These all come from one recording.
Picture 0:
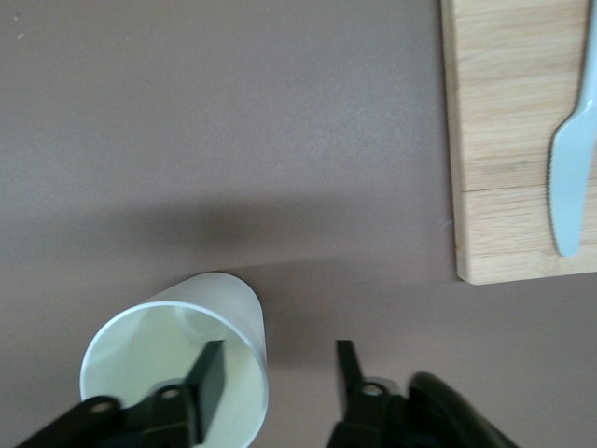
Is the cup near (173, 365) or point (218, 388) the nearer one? point (218, 388)
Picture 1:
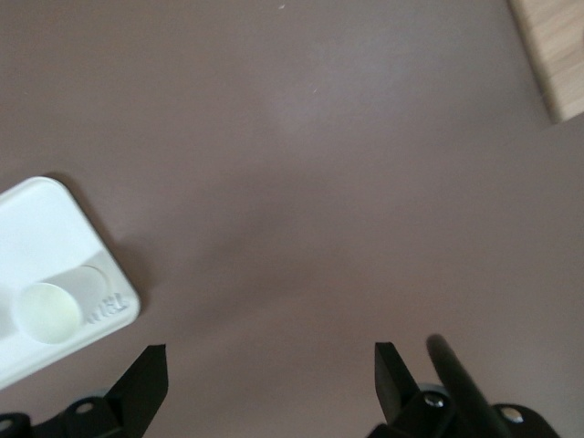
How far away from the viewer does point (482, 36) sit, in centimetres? 40.2
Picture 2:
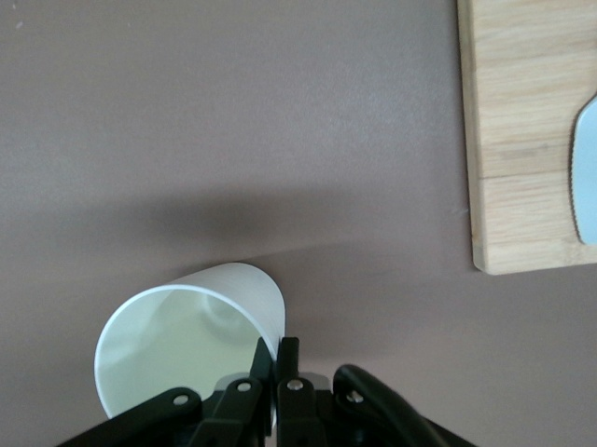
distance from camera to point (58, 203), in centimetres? 20.9
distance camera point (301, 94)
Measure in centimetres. 20.0
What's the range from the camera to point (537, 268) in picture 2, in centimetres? 19.5
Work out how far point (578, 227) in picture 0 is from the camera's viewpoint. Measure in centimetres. 19.8
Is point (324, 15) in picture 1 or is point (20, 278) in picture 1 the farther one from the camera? point (20, 278) in picture 1
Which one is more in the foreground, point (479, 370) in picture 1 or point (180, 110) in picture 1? point (180, 110) in picture 1
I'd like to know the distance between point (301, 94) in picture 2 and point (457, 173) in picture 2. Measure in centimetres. 9.9
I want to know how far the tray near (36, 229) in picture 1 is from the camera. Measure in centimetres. 45.4
